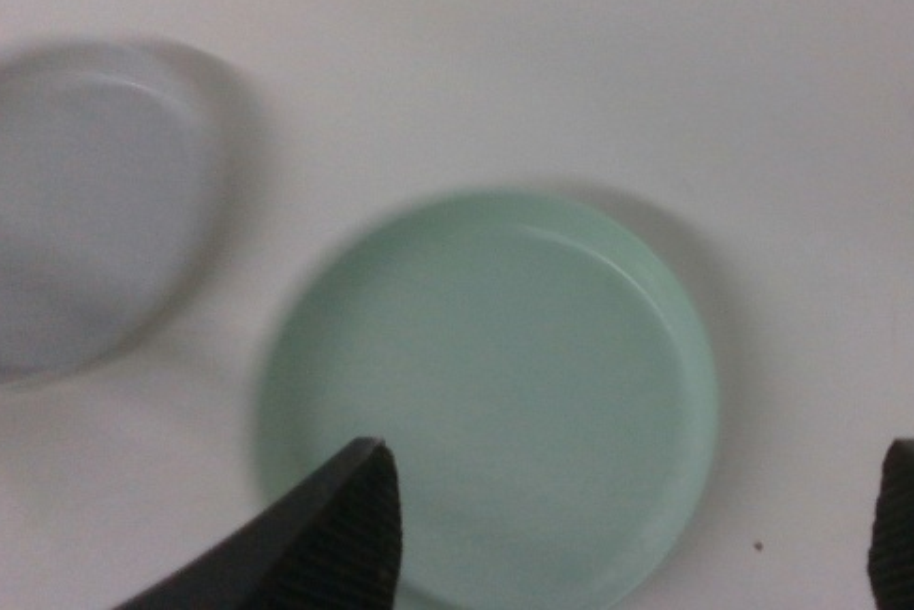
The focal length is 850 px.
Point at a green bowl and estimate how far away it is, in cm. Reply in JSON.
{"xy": [489, 394], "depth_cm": 34.9}
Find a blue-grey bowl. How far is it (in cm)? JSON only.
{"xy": [85, 198], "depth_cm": 42.0}
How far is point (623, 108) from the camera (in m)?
0.400
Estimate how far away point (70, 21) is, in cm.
47.5
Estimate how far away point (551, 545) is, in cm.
32.1
